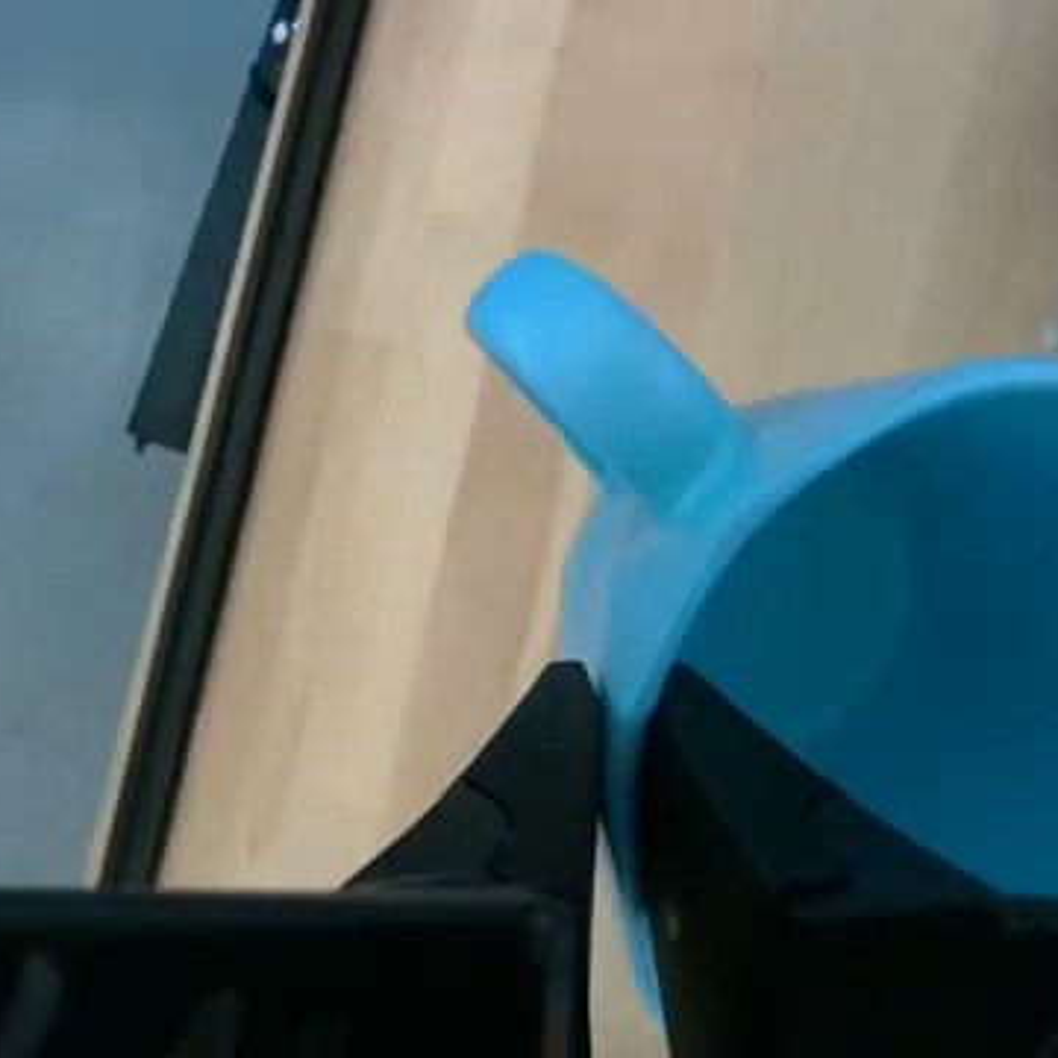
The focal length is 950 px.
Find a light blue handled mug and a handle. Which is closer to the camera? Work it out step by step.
Light blue handled mug: at (1018, 574), depth: about 14.0 cm
Handle: at (639, 412), depth: about 10.1 cm
Comparison: 10.1 < 14.0
Closer: handle
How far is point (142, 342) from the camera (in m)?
1.452
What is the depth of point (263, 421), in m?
0.463
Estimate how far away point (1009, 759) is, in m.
0.139
